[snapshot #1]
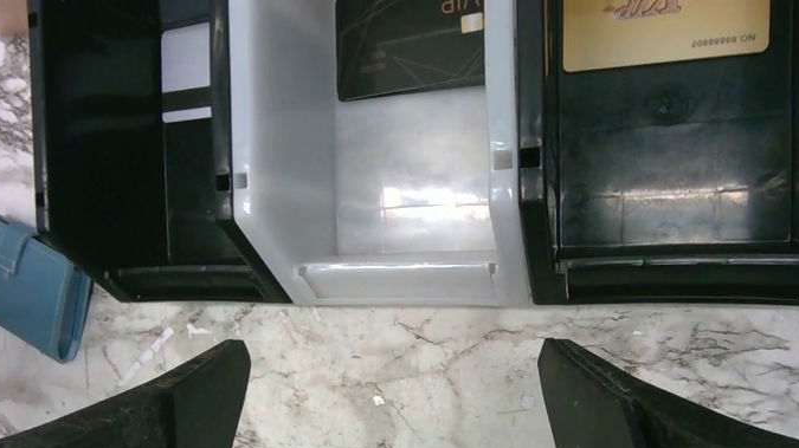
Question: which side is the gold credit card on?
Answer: right

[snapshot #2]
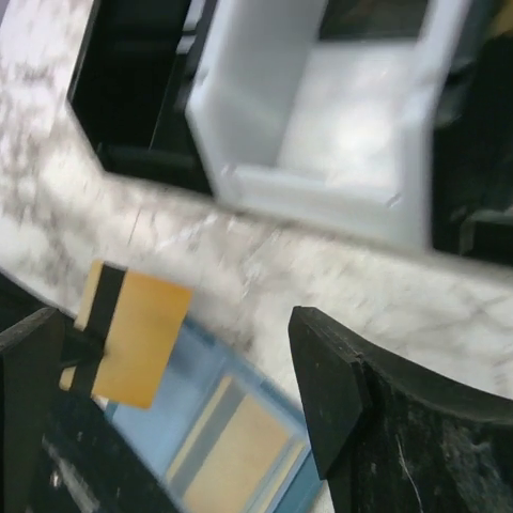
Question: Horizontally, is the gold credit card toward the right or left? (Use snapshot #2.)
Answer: left

